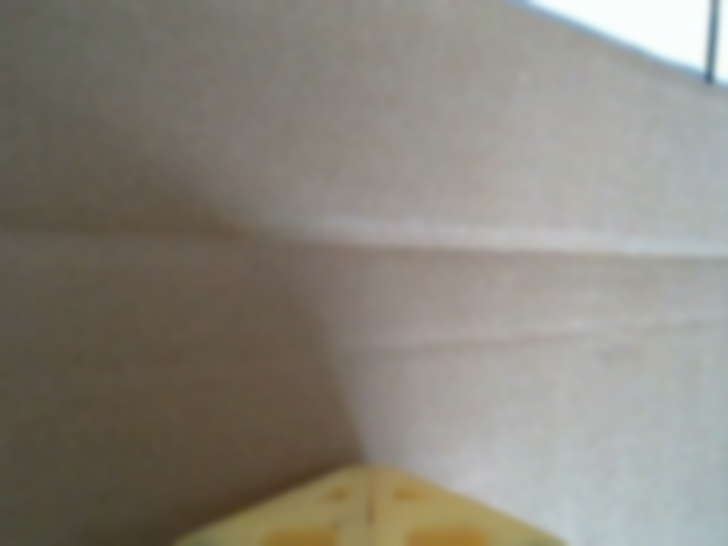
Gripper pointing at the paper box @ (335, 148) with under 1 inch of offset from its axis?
No.
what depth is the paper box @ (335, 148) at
3.6 inches.
